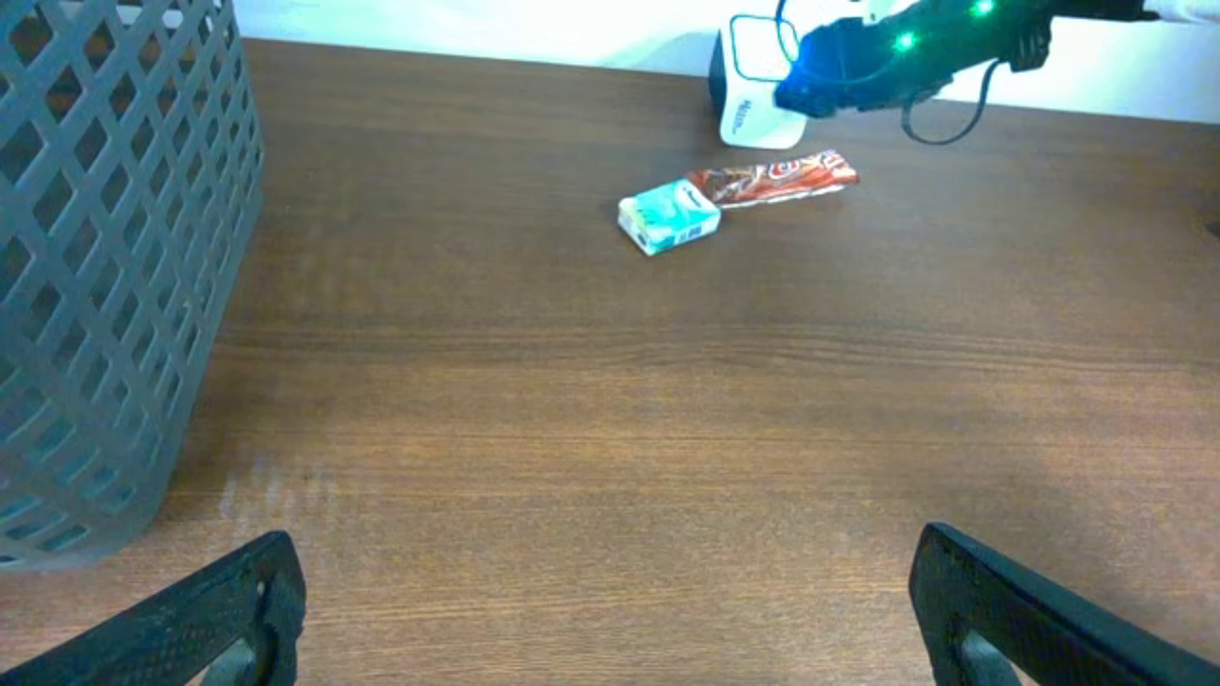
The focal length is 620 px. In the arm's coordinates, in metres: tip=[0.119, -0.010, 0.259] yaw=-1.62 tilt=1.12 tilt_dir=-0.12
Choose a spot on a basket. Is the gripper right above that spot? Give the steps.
Basket: pixel (128, 117)
Where the gripper would land: below the picture
Error right in the picture ≈ -0.208 m
Error up in the picture ≈ 0.219 m
Picture right, in the arm's axes = (cos(yaw), sin(yaw)) = (cos(-1.62), sin(-1.62)) = (-0.049, -0.999)
Picture up, in the arm's axes = (-sin(yaw), cos(yaw)) = (0.999, -0.049)
Move = error right × picture right + error up × picture up = -0.208 × (-0.049, -0.999) + 0.219 × (0.999, -0.049) = (0.229, 0.197) m
Goal = tip + move = (0.119, -0.010) + (0.229, 0.197) = (0.348, 0.187) m
Length of the move = √(0.229² + 0.197²) = 0.302 m
Lined up (within 0.02 m)? 0.302 ≥ 0.02, so no
